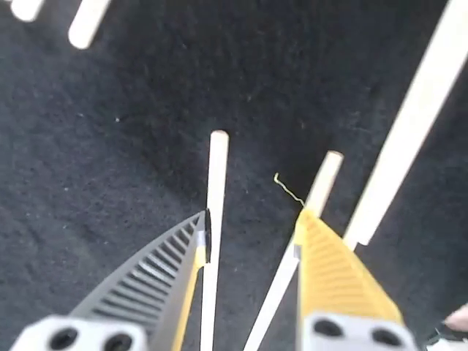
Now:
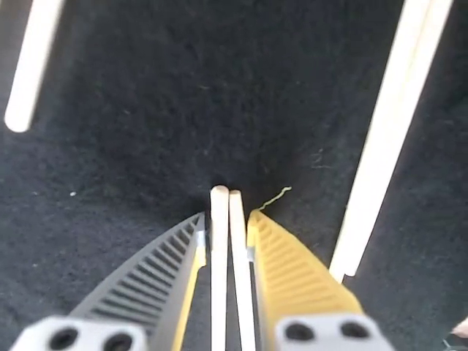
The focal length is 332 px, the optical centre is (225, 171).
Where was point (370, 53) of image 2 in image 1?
[421, 21]
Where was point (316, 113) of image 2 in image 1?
[361, 75]
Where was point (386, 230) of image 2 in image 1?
[403, 205]
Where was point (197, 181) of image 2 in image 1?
[236, 126]
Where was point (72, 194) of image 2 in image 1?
[116, 120]
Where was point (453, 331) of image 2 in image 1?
[445, 321]
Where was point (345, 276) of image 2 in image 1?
[358, 244]
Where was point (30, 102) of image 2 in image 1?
[94, 20]
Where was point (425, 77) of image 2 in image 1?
[466, 55]
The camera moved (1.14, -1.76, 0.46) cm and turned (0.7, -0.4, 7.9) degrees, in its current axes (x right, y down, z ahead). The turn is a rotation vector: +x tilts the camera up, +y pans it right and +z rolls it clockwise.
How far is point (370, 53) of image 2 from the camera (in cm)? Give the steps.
Same point in image 1: (421, 21)
Lens distortion: small
Without the rotation = (421, 21) rotated by (-0.7, 0.4, -7.9) degrees = (401, 0)
Shift in y = 0 - 53 = -53 px
Pixels from centre = 0 - 171 = -171 px
Depth = (focal length * move down - pixels from centre * move ahead) / shift = (332 * (-1.76) - (-171) * 0.46) / (-53) = (-584.32 - (-78.66)) / (-53) = -505.66 / (-53) = 9.5 cm
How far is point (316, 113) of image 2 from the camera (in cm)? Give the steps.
Same point in image 1: (361, 75)
Lens distortion: small
Without the rotation = (361, 75) rotated by (-0.7, 0.4, -7.9) degrees = (349, 61)
Shift in y = 61 - 113 = -52 px
Pixels from centre = 61 - 171 = -110 px
Depth = (focal length * move down - pixels from centre * move ahead) / shift = (332 * (-1.76) - (-110) * 0.46) / (-52) = (-584.32 - (-50.6)) / (-52) = -533.72 / (-52) = 10.3 cm
